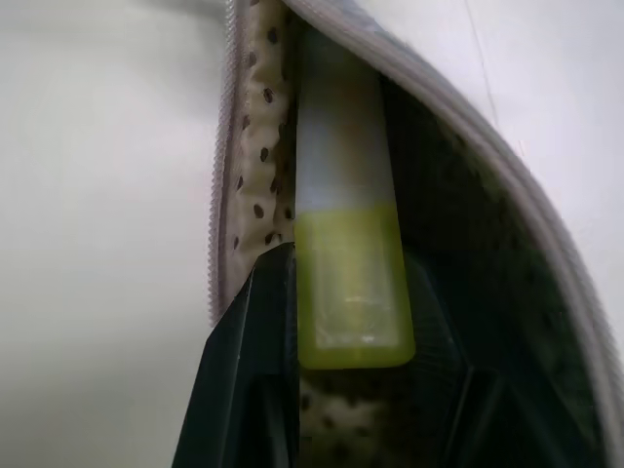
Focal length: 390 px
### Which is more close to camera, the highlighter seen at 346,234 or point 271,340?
point 271,340

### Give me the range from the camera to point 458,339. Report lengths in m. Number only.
0.061

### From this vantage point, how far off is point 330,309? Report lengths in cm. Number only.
7.9

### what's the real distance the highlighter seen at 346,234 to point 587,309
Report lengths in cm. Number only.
4.5

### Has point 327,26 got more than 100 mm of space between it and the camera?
No.

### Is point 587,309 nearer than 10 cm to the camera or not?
Yes.

